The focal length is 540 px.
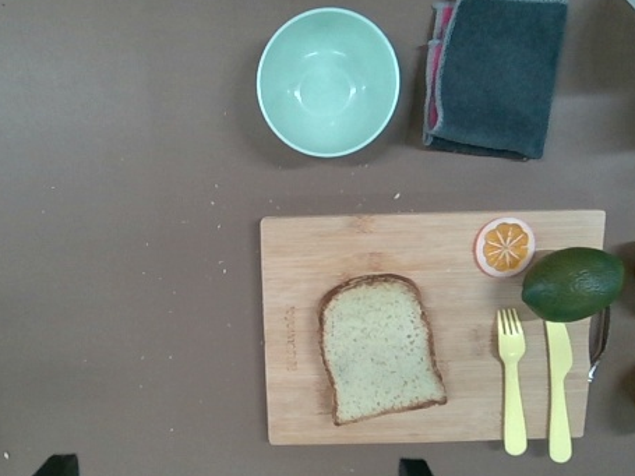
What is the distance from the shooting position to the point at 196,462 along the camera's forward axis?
0.566m

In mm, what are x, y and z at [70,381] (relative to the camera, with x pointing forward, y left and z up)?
(546, 262, -152)

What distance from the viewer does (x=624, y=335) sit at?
22.26 inches

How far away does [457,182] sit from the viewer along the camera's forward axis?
535mm

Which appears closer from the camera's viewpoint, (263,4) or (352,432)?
(263,4)

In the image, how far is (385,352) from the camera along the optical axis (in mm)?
525

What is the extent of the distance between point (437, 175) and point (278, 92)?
0.171 m

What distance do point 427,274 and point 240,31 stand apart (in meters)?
0.289

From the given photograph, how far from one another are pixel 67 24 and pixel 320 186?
279mm

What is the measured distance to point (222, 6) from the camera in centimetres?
50.2

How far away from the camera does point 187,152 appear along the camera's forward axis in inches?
20.41

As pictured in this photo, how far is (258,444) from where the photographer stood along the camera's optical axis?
0.567 metres

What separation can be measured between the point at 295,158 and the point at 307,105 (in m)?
0.051

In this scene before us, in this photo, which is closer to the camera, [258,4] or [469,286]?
[258,4]

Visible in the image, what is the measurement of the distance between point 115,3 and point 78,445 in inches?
17.80

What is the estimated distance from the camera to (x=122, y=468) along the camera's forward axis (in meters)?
0.563

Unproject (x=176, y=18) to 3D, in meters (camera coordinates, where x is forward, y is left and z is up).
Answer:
(0.501, 0.130, 0.201)

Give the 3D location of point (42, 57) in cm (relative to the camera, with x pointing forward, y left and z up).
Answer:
(50.0, 25.8, 16.9)

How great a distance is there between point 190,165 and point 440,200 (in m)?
0.244

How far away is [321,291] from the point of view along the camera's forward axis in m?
0.531

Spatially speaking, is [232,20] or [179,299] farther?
[179,299]
